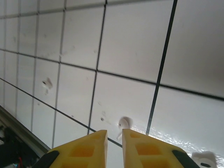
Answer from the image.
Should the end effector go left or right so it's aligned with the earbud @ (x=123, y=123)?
Relative to the end effector, the earbud @ (x=123, y=123) falls on the right.

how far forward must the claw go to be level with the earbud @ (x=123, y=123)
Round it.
The along-axis distance from the fingertips to the earbud @ (x=123, y=123) works out to 3 in.

